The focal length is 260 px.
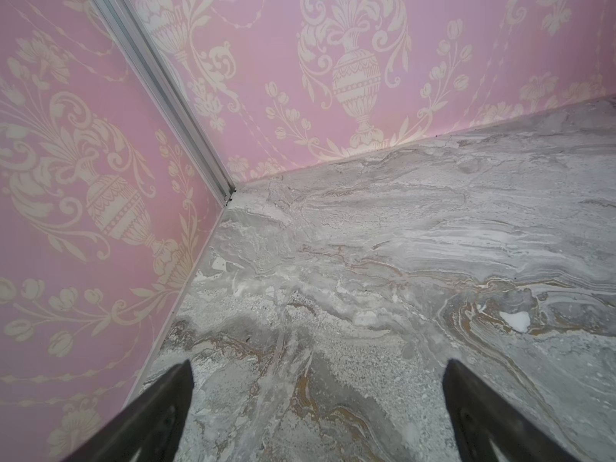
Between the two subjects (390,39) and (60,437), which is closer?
(60,437)

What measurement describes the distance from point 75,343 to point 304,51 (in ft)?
1.574

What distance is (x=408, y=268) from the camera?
11.28 inches

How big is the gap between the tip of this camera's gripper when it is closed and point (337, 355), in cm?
16.8

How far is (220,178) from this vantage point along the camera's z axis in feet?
1.879

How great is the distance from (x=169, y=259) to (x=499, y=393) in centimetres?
45.9

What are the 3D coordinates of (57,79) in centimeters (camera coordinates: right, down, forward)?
(-30.5, -17.3, 32.3)

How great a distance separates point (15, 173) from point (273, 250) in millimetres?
285

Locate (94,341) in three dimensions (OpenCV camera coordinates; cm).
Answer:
(-25.7, 12.5, 32.4)

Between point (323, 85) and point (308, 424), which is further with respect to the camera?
point (323, 85)

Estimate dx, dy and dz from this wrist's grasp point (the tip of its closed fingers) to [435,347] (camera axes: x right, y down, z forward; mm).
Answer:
(109, 46, 130)

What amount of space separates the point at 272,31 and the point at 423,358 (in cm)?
46.0

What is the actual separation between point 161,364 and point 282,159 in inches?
15.37

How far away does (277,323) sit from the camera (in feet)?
0.964

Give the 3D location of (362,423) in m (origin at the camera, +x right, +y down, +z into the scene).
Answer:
(0.044, 0.142, 0.207)

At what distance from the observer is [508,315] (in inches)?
8.76

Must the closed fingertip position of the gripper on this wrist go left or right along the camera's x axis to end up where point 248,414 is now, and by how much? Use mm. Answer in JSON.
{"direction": "left", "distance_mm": 56}

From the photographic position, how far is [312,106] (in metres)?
0.467

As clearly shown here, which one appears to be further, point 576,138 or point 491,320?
point 576,138

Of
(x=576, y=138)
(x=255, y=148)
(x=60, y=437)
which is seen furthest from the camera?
(x=255, y=148)

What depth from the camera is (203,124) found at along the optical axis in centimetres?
51.9

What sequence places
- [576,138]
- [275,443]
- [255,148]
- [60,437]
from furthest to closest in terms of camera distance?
[255,148], [576,138], [60,437], [275,443]

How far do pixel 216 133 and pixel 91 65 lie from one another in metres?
0.203

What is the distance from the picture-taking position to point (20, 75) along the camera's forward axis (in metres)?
0.291

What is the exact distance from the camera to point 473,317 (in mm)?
230

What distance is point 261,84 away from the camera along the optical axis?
1.492ft

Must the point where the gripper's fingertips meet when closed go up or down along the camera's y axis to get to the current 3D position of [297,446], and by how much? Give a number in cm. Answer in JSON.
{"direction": "down", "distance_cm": 11.2}
